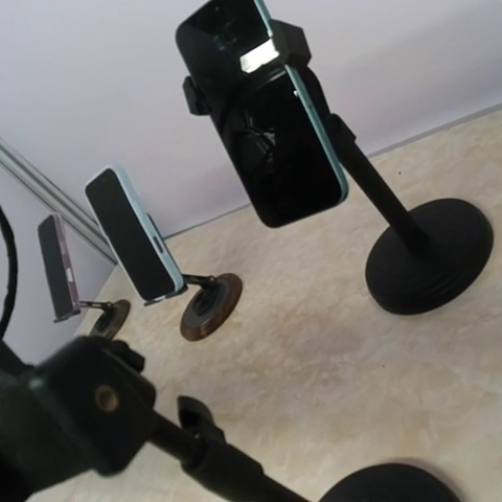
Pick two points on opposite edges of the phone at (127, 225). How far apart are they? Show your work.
True size ≈ 14.8 cm
Edge pixels: (99, 173), (165, 297)
Apparent size = √((165 − 99)² + (297 − 173)²) = 140 px
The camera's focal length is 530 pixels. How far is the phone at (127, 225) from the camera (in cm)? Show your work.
Distance from the camera = focal length × true size ÷ apparent size = 530 × 14.8 ÷ 140 = 56.0 cm
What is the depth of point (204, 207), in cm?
83.7
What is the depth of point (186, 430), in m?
0.224
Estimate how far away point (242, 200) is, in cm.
79.7
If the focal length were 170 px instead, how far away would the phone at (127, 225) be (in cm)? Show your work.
Distance from the camera = focal length × true size ÷ apparent size = 170 × 14.8 ÷ 140 = 18.0 cm
